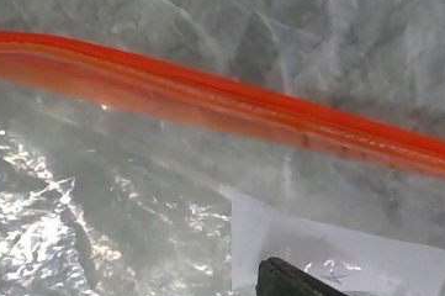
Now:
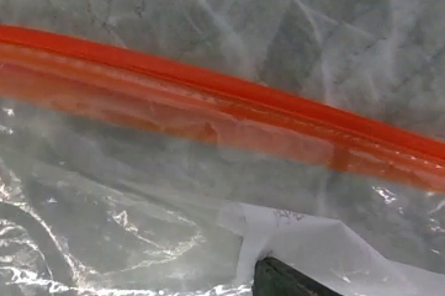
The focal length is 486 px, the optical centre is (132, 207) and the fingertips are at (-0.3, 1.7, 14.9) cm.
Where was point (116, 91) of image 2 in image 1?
[122, 84]
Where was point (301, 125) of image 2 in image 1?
[271, 113]
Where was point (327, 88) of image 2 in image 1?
[285, 79]
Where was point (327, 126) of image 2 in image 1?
[290, 114]
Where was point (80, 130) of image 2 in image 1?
[94, 115]
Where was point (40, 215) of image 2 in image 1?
[60, 187]
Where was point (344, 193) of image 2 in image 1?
[306, 167]
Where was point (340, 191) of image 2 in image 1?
[303, 166]
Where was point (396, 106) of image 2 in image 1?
[340, 93]
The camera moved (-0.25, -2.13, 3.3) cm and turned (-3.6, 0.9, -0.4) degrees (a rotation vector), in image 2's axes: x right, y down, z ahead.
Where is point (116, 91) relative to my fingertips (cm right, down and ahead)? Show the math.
Match in image 1: (122, 84)
Lens distortion: small
Corrected for the turn = (122, 84) rotated by (3.6, -0.9, 0.4) degrees = (115, 51)
Shift in y = 51 - 91 = -40 px
Pixels from centre = 51 - 207 = -156 px
Depth = (focal length · move down - pixels from centre · move ahead) / shift = (486 · (-2.13) - (-156) · 3.3) / (-40) = (-1035.18 - (-514.8)) / (-40) = -520.38 / (-40) = 13.0 cm
Right of the camera = (x - centre x) · depth / focal length = (116 - 132) · 13.0 / 486 = -0.4 cm
Down from the camera = (y - centre y) · depth / focal length = (91 - 207) · 13.0 / 486 = -3.1 cm
Offset = (right, down, depth) - fingertips = (-0.4, -3.1, 13.0) - (-0.3, 1.7, 14.9) = (-0.1, -4.8, -1.9) cm
Between the fingers? no
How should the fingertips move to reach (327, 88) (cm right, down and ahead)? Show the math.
Match in image 1: (285, 79)
Lens distortion: small
Corrected for the turn = (285, 79) rotated by (3.6, -0.9, 0.4) degrees = (280, 48)
Shift in x = 280 - 327 = -47 px
Pixels from centre = 280 - 132 = 148 px
Depth = (focal length · move right - pixels from centre · move ahead) / shift = (486 · (-0.25) - 148 · 3.3) / (-47) = (-121.5 - 488.4) / (-47) = -609.9 / (-47) = 13.0 cm
Right of the camera = (x - centre x) · depth / focal length = (327 - 132) · 13.0 / 486 = 5.2 cm
Down from the camera = (y - centre y) · depth / focal length = (88 - 207) · 13.0 / 486 = -3.2 cm
Offset = (right, down, depth) - fingertips = (5.2, -3.2, 13.0) - (-0.3, 1.7, 14.9) = (5.5, -4.9, -1.9) cm
Between the fingers? no
